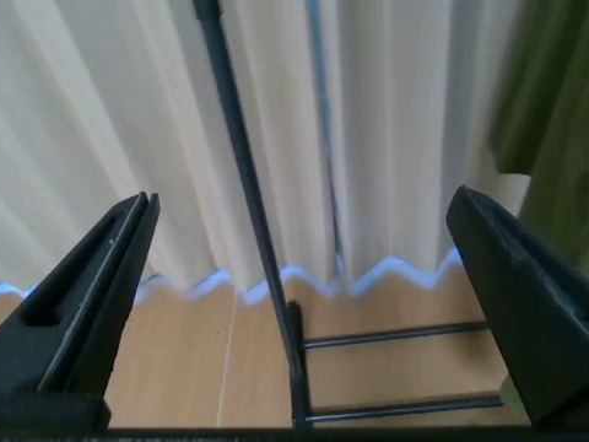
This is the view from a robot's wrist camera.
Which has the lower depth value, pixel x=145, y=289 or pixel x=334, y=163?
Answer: pixel x=334, y=163
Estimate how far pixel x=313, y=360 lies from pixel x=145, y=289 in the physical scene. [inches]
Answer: 21.4
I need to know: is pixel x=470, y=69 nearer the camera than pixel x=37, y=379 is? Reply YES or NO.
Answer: NO
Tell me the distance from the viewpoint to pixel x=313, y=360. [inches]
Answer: 36.0
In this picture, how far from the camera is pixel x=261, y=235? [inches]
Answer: 22.4
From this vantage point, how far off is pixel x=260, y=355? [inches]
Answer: 37.0
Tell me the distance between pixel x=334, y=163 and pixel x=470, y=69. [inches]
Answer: 11.1
